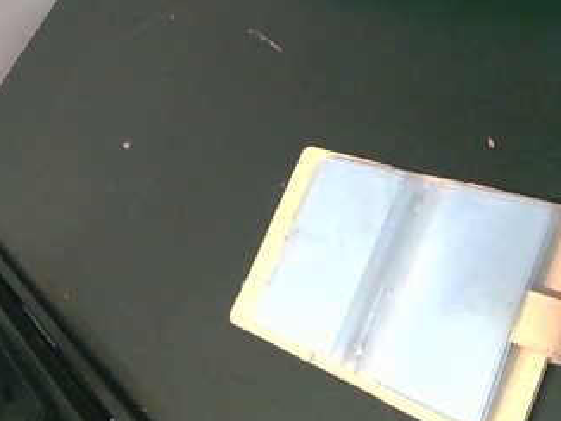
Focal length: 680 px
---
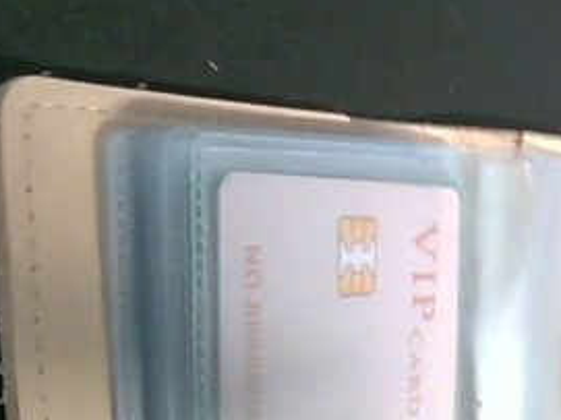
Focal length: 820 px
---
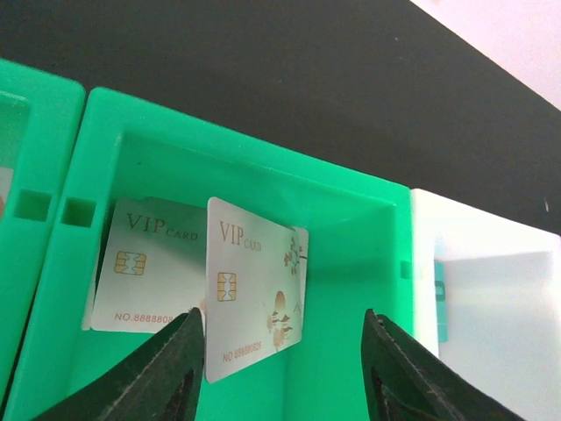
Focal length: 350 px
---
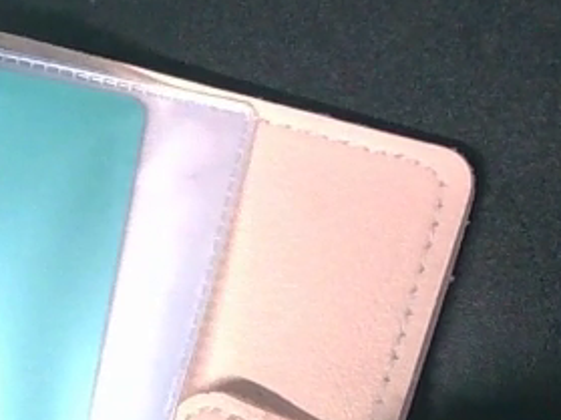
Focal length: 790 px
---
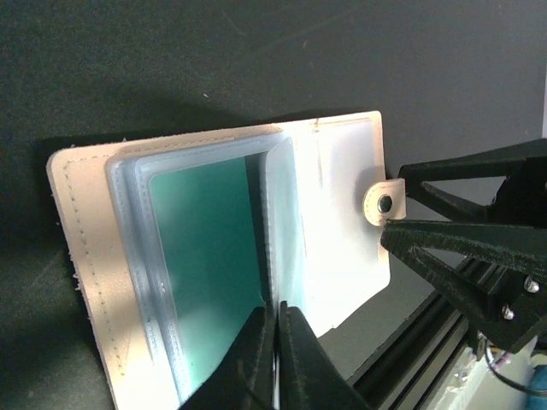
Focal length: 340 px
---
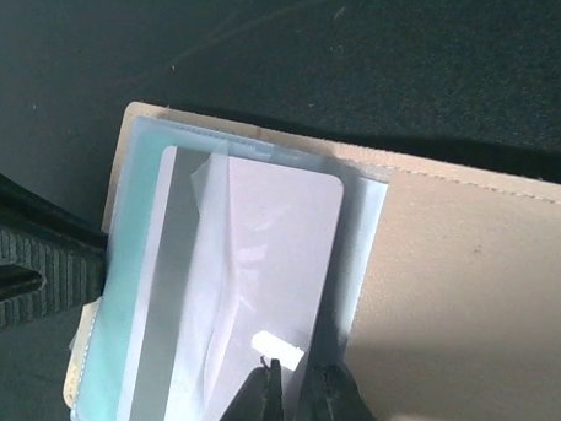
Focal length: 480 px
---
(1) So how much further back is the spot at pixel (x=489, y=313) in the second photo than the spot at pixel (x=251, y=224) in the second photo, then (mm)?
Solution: 42 mm
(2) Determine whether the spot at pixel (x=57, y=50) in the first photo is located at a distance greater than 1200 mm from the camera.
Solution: No
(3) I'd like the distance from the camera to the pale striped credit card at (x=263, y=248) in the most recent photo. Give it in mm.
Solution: 104 mm
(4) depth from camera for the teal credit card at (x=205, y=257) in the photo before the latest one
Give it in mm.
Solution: 109 mm
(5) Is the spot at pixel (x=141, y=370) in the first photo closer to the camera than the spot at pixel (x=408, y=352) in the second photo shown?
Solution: No
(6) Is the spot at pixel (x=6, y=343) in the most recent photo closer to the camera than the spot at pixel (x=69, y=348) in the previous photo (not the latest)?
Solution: No
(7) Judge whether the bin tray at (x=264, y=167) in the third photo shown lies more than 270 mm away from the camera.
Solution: No
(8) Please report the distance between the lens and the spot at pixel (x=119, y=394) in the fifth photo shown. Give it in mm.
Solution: 97 mm
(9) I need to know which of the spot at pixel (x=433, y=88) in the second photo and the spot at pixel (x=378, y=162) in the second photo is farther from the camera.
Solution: The spot at pixel (x=433, y=88) in the second photo
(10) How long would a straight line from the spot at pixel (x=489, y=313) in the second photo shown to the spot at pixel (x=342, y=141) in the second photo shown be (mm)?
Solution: 48 mm
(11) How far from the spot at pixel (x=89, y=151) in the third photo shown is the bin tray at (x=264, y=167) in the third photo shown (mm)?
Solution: 50 mm
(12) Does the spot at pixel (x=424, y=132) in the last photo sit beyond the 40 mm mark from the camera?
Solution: Yes
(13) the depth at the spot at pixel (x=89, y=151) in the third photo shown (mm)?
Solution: 88 mm
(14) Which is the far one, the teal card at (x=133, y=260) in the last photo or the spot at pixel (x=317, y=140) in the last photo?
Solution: The teal card at (x=133, y=260) in the last photo
